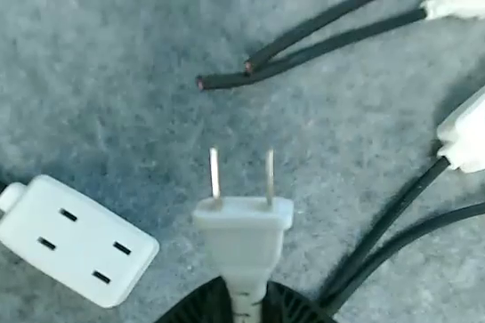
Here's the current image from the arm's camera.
To grasp the white three-socket outlet block at (77,241), what opening width is needed?
Answer:
0.030 metres
How far from the camera would you say the white three-socket outlet block at (77,241) is?
Answer:
0.144 metres
Tell me the distance between the white three-socket outlet block at (77,241) and the white two-prong plug at (243,231).
Answer:
0.074 metres
Compute the real length of the white three-socket outlet block at (77,241).
Answer:
0.057 metres
